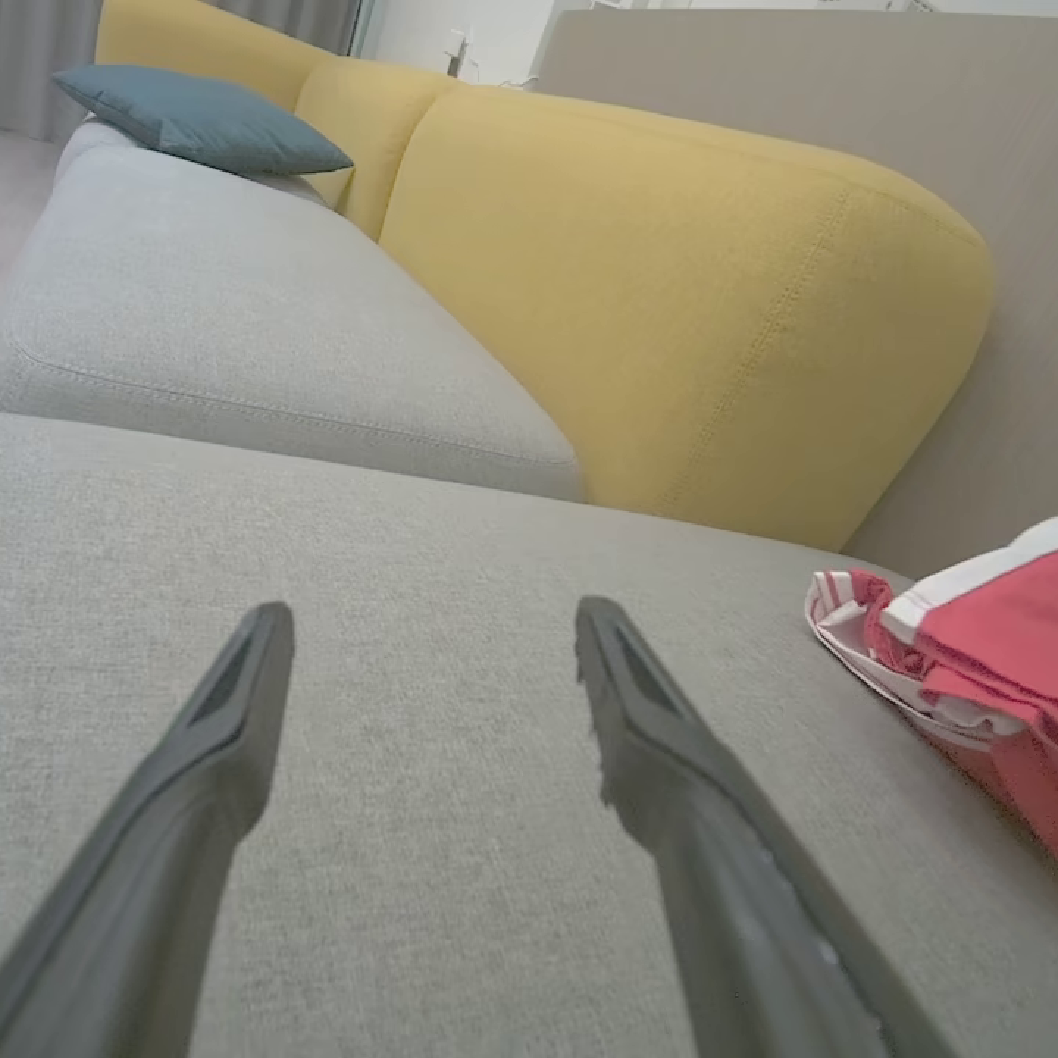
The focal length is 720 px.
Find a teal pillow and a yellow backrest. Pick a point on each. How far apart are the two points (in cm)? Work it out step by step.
Teal pillow: pixel (197, 119), depth ≈ 142.0 cm
Yellow backrest: pixel (713, 281), depth ≈ 67.3 cm
Difference in the image plane ≈ 96.0 cm
Depth difference = 142.0 - 67.3 = 74.7 cm
Straight-line distance = √(difference in the image plane² + depth difference²) = √(96.0² + 74.7²) = 121.6 cm
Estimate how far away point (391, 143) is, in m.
1.551
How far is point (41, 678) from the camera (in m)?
0.218
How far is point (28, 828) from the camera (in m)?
0.180
